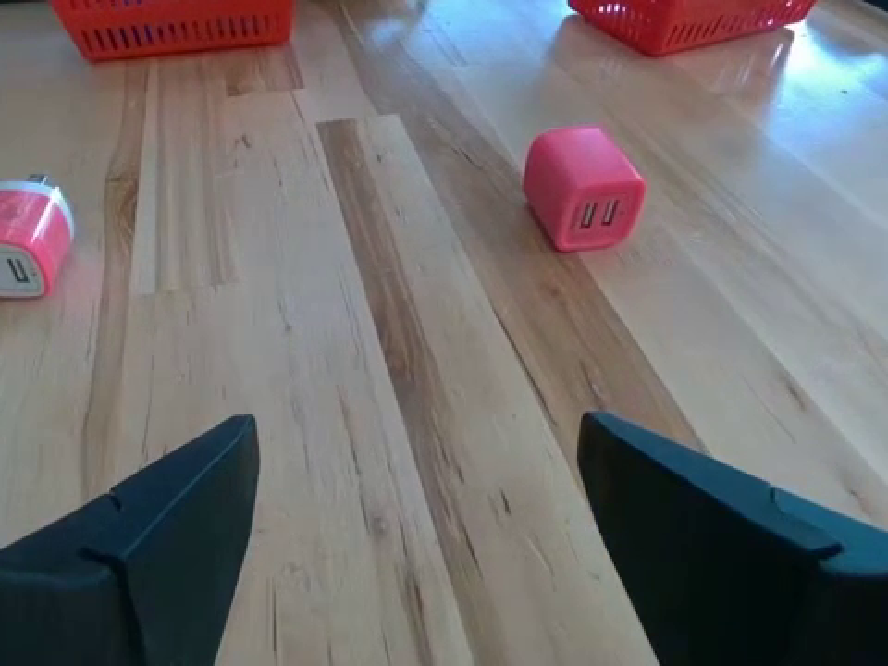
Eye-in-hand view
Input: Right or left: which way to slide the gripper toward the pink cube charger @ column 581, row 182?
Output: The answer is right.
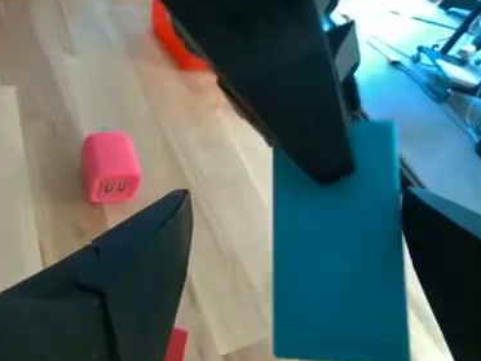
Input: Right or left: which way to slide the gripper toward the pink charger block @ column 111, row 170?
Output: The answer is left.
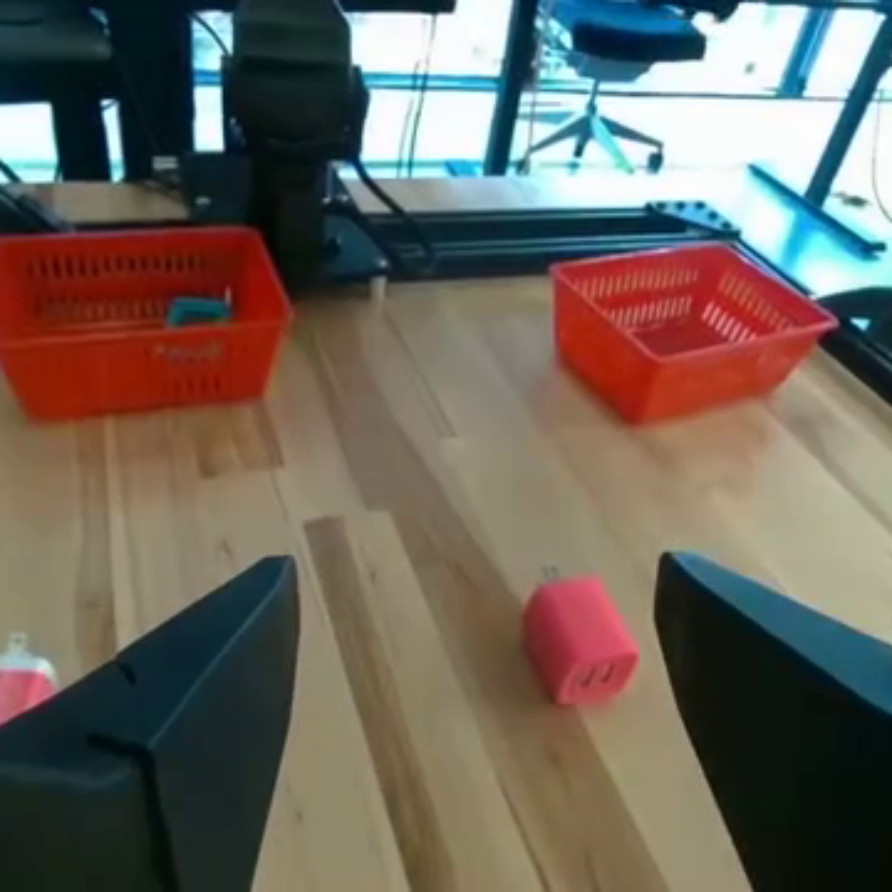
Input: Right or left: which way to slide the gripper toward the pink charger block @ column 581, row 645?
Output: The answer is right.
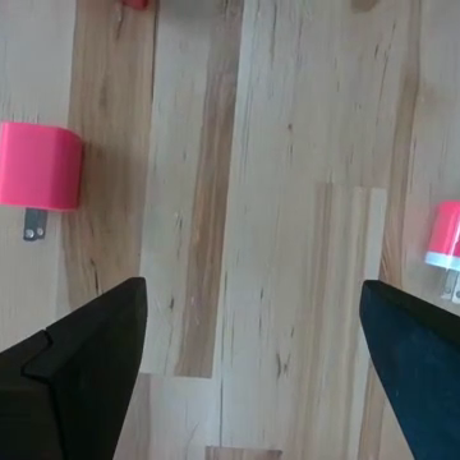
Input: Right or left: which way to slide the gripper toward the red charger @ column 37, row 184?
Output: The answer is left.
